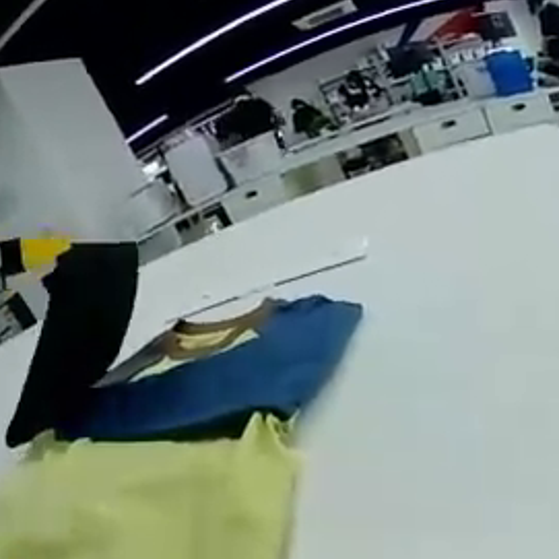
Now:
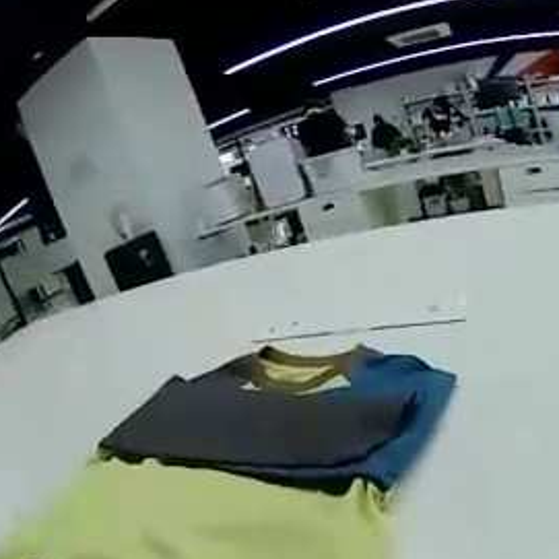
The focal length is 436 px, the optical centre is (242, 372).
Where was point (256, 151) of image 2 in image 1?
[174, 153]
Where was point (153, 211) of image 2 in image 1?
[81, 228]
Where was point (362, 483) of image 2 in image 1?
[260, 416]
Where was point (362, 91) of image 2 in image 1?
[276, 80]
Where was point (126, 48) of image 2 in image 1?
[36, 73]
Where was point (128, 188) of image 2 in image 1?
[53, 210]
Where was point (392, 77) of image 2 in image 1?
[304, 61]
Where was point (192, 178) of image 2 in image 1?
[116, 190]
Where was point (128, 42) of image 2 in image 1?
[37, 67]
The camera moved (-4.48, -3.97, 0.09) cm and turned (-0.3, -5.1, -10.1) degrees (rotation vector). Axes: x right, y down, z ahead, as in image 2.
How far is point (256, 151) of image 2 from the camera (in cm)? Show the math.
Match in image 1: (174, 153)
Lens distortion: too large to triangulate
Estimated depth ≈ 234.6 cm
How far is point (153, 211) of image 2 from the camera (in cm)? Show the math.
Match in image 1: (81, 228)
Lens distortion: too large to triangulate
Estimated depth ≈ 275.2 cm
